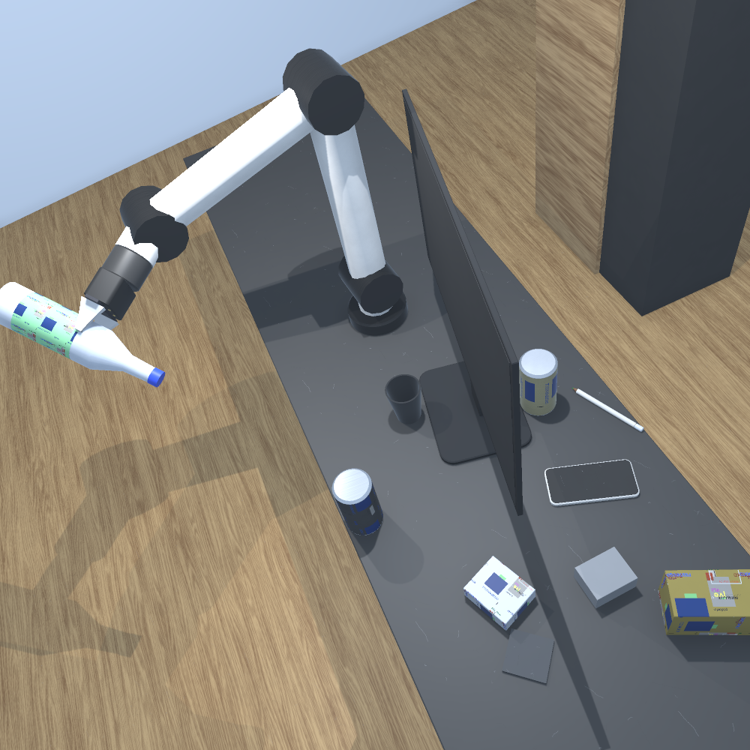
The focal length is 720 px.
Input: Can you estimate how far the block seen at x=605, y=577 is from the can seen at x=538, y=382, in feet? Round it.
Output: 1 ft
Input: The cup seen at x=403, y=393 is how far from the camera?
[A] 5 ft
[B] 8 ft
Output: A
Input: Nearer to camera: the block seen at x=605, y=577, or the pen seen at x=609, y=409?
[A] the block
[B] the pen
Output: A
Input: Who is nearer to the camera, the spot at x=585, y=484 or the spot at x=500, y=374?
[A] the spot at x=585, y=484
[B] the spot at x=500, y=374
Output: B
Input: i need the depth for the spot at x=439, y=394
[A] 5 ft
[B] 10 ft
Output: A
Input: Give the depth of the can seen at x=538, y=382 relative to the camera.
[A] 6 ft
[B] 4 ft
Output: B
Input: Pick the farther one: the spot at x=544, y=229 or the spot at x=316, y=245.
[A] the spot at x=544, y=229
[B] the spot at x=316, y=245
Output: A
